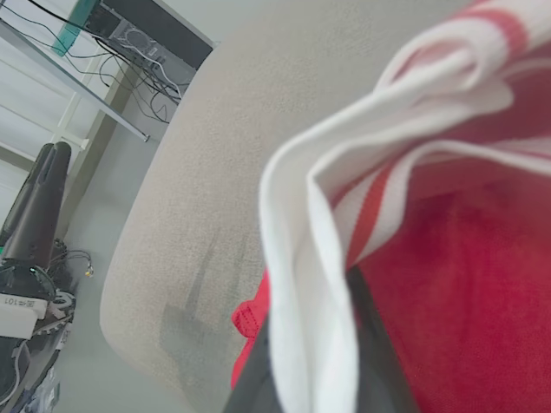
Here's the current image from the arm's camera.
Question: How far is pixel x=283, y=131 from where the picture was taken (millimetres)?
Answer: 379

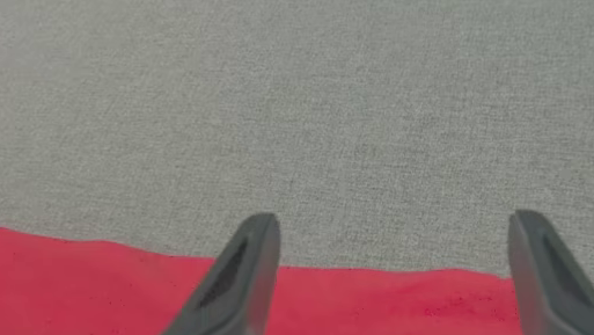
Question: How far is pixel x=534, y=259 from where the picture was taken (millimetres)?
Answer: 88

